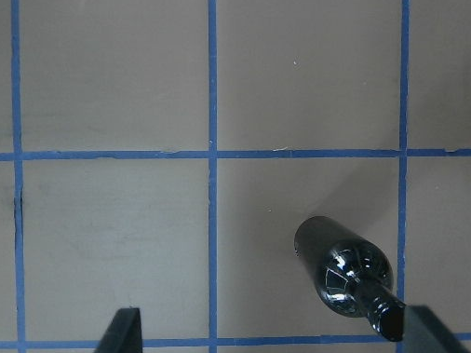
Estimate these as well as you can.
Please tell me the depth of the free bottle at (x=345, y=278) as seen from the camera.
roughly 37.4 cm
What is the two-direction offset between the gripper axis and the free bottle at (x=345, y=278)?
right: 8.3 cm, down: 6.6 cm
